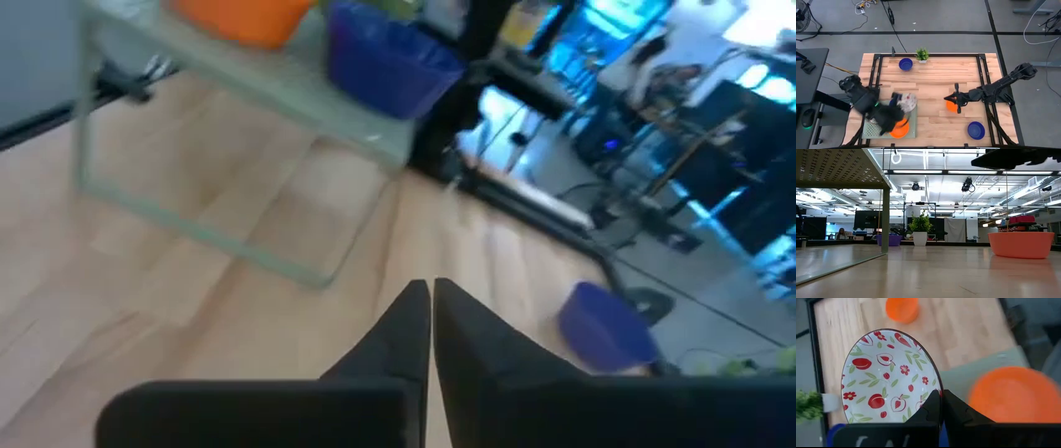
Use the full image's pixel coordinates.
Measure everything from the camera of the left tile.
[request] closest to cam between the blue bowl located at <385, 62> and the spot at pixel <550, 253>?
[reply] blue bowl located at <385, 62>
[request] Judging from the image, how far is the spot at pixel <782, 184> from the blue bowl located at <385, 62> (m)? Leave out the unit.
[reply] 4.976
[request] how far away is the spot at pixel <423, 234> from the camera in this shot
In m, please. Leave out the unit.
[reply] 0.524
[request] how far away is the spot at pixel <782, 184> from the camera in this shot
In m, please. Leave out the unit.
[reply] 3.719
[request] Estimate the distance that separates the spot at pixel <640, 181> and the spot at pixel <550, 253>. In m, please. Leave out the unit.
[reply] 4.387
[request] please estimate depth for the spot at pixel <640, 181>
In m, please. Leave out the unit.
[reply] 4.300
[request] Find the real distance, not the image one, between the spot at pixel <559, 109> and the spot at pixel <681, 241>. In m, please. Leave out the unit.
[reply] 3.724
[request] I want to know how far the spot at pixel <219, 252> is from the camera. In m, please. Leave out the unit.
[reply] 0.352
